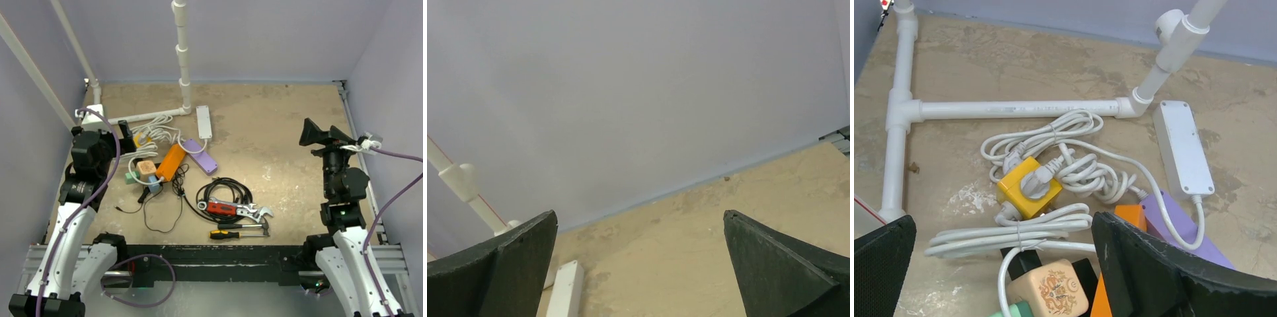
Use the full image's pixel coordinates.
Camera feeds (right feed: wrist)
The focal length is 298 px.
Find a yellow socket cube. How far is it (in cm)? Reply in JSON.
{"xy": [1018, 179], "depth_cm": 35.3}
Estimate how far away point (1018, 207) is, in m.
0.346
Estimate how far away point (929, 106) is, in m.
0.429
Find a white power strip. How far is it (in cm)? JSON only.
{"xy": [1181, 146], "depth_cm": 43.7}
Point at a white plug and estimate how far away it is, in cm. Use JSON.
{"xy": [1041, 176], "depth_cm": 33.2}
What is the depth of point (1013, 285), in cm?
30.8
